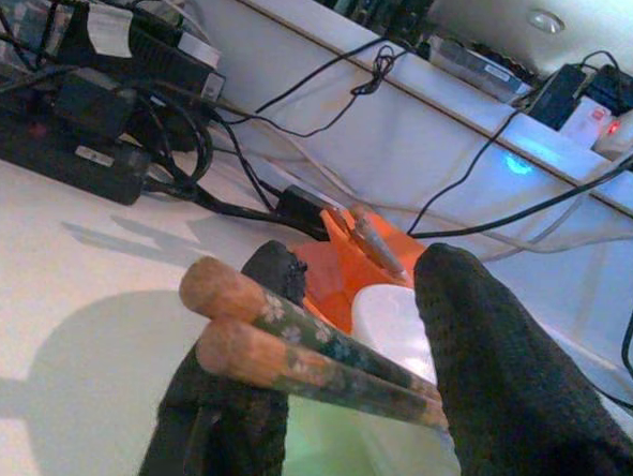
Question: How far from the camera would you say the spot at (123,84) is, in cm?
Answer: 31.8

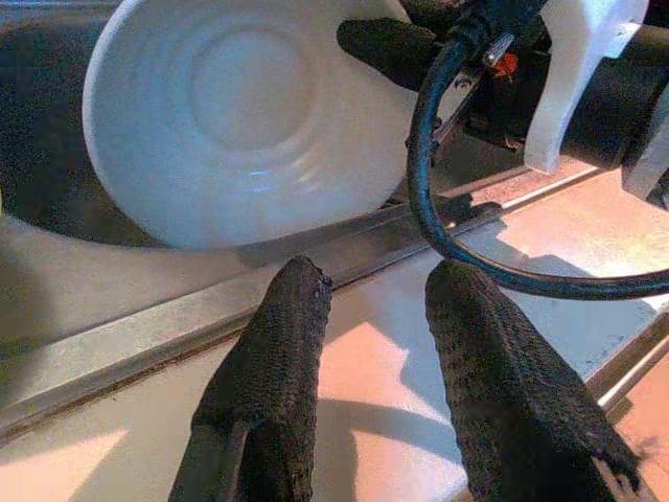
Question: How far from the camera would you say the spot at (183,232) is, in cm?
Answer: 21.5

